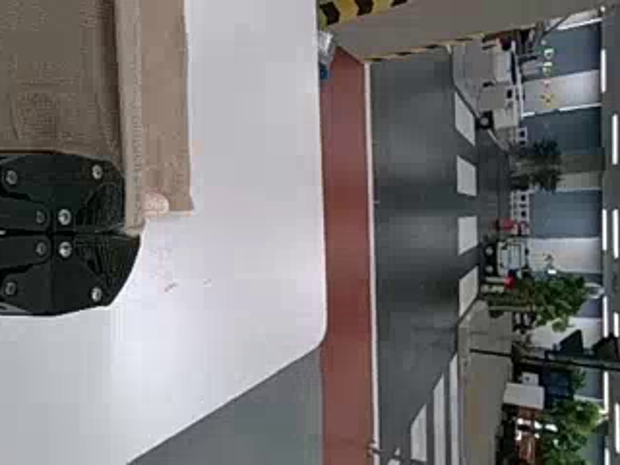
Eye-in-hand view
point 378,365 behind point 299,185 (depth) (metres) = 2.7
